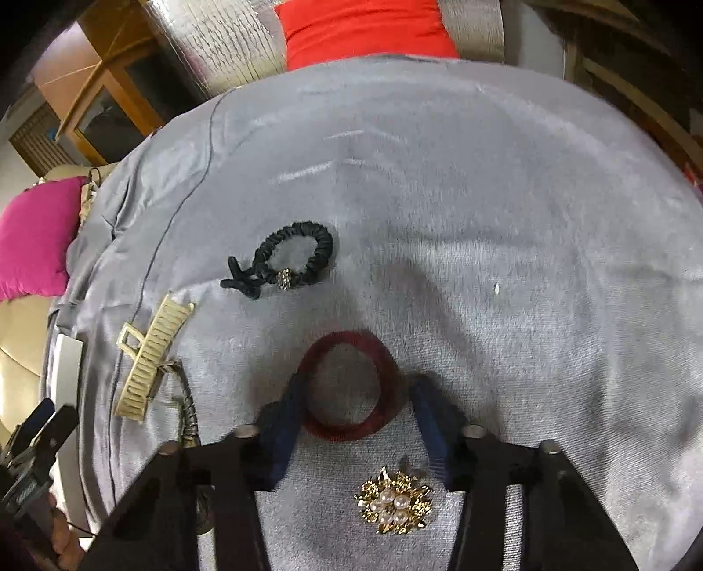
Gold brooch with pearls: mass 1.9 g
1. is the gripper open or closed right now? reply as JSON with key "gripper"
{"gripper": "open"}
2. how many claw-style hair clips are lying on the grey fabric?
There is one claw-style hair clip.
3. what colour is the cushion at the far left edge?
Bright pink / magenta
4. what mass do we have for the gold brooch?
1.9 g
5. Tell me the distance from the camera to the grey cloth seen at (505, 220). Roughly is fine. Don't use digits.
one hundred fifty millimetres
